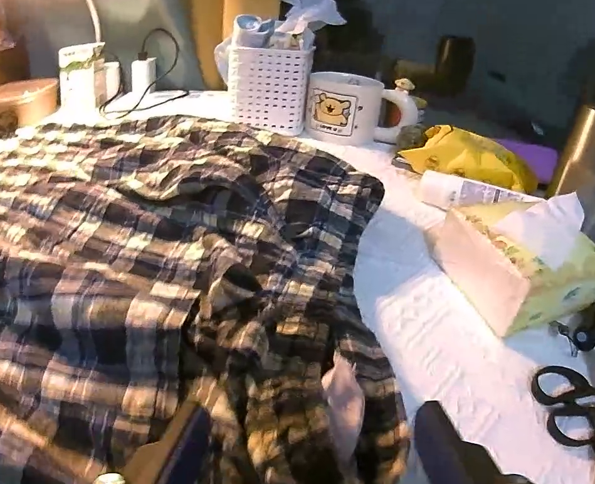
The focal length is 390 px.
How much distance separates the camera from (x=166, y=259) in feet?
0.72

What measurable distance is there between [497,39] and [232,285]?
0.79 metres

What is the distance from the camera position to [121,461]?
0.415ft

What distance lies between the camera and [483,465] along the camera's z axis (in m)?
0.07

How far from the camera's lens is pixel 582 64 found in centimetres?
61.0

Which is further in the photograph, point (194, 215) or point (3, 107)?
point (3, 107)

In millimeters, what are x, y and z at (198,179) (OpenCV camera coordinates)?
(-69, -45, 266)

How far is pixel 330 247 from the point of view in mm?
248

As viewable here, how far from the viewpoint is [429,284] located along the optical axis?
26.4 centimetres

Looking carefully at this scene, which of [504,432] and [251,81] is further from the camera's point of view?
[251,81]

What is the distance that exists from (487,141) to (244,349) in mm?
339

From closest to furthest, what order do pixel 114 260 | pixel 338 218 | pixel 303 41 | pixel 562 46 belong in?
pixel 114 260, pixel 338 218, pixel 303 41, pixel 562 46

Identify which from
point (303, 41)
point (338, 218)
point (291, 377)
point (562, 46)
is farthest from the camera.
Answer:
point (562, 46)

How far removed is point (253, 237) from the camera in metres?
0.23

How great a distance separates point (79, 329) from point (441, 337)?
205 millimetres

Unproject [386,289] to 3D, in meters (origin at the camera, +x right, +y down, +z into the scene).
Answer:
(0.060, 0.031, 0.256)

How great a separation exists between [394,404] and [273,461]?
0.202ft

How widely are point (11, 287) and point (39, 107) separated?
19.30 inches

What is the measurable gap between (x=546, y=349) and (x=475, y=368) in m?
0.07

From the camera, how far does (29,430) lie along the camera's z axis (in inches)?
4.73

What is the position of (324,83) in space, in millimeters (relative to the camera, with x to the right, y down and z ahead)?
(31, -196, 448)

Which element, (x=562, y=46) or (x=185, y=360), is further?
(x=562, y=46)

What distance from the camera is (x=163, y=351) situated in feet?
0.51
